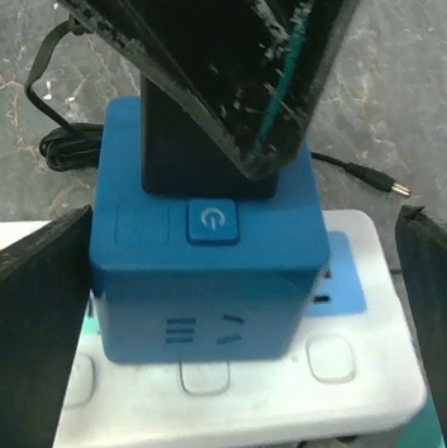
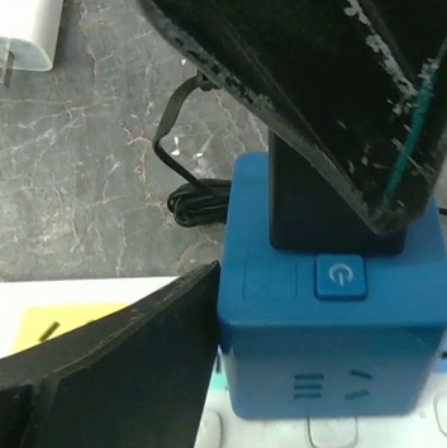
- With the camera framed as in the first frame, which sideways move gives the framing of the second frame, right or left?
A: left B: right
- A: left
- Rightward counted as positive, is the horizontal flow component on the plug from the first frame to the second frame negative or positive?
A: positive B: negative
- A: positive
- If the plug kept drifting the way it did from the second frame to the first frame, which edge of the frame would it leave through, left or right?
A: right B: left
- B: left
